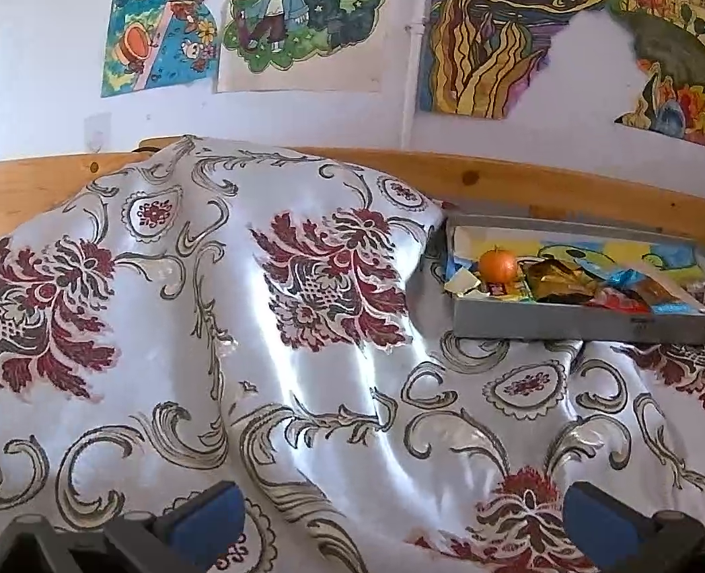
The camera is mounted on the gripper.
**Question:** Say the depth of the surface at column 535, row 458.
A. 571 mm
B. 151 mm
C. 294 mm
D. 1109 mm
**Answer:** C

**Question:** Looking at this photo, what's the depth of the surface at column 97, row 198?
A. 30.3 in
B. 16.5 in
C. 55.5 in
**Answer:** B

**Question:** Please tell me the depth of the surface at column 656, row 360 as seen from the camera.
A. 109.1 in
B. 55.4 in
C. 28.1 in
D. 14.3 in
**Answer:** D

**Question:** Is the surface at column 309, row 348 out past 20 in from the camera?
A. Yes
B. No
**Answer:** B

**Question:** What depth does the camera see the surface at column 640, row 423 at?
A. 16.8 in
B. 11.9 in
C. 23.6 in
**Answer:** B

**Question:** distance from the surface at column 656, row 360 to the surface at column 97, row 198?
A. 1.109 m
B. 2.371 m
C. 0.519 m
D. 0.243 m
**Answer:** C

